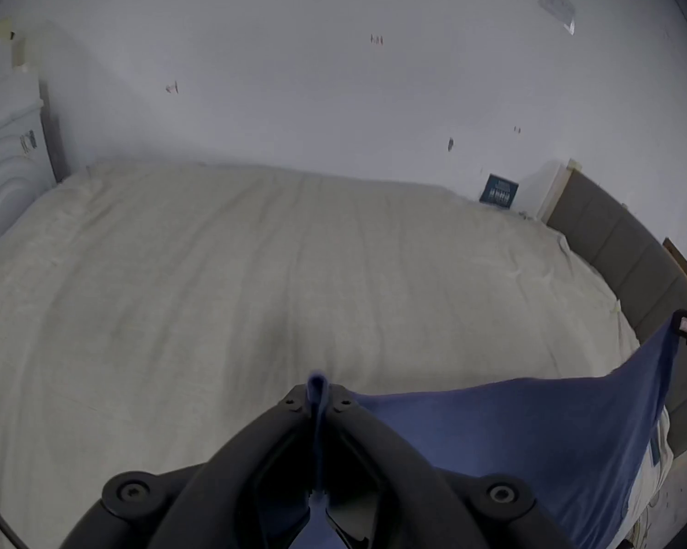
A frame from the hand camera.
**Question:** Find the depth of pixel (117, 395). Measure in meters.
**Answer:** About 0.214 m.

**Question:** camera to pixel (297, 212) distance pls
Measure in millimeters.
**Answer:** That's 586 mm.

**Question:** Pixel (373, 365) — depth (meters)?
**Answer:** About 0.339 m.

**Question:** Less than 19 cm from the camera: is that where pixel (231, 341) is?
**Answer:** no

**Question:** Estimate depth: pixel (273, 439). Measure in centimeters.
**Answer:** The camera is 6.7 cm from pixel (273, 439).

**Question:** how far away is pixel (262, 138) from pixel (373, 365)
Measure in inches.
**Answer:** My estimate is 30.9 in.

